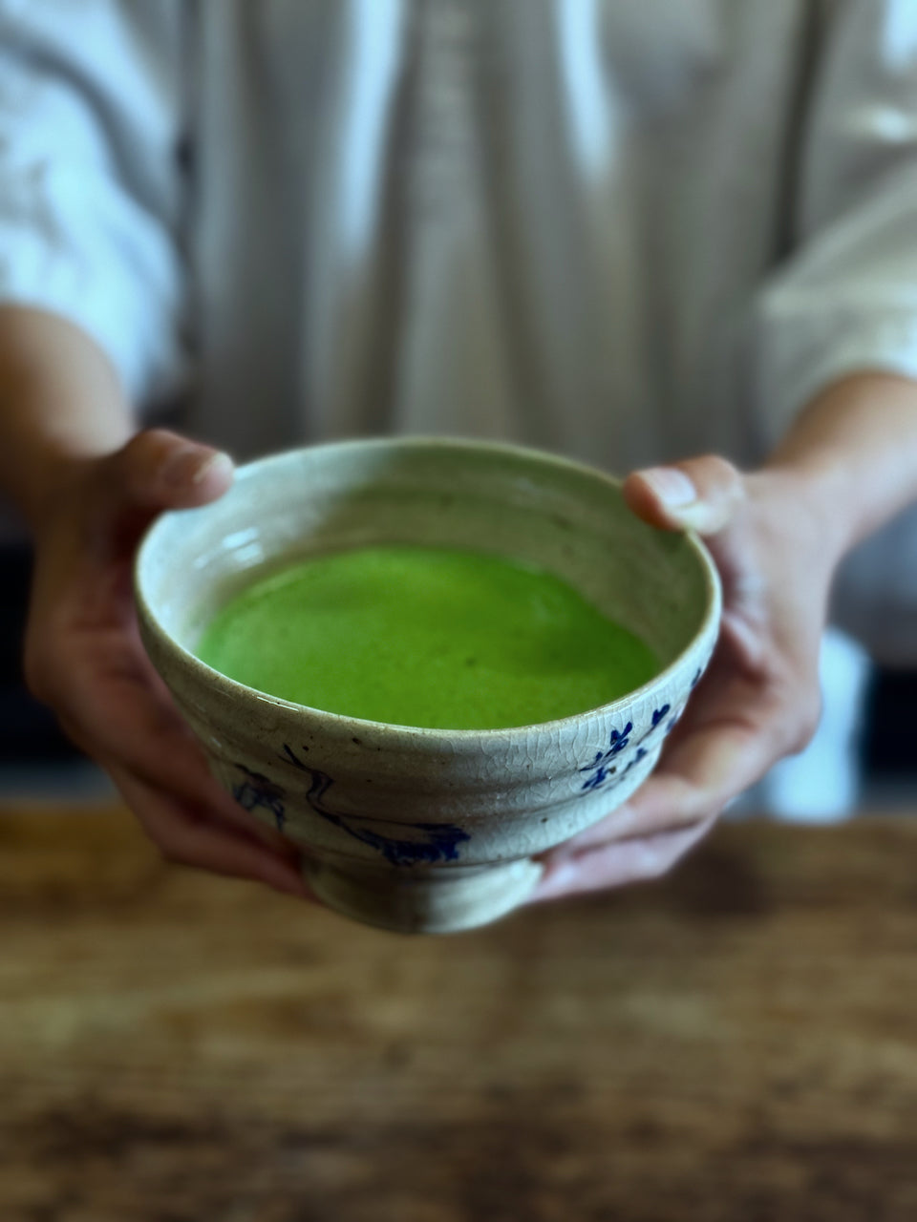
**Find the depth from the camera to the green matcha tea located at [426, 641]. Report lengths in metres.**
0.369 metres

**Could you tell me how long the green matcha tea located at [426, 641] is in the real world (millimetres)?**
100 millimetres

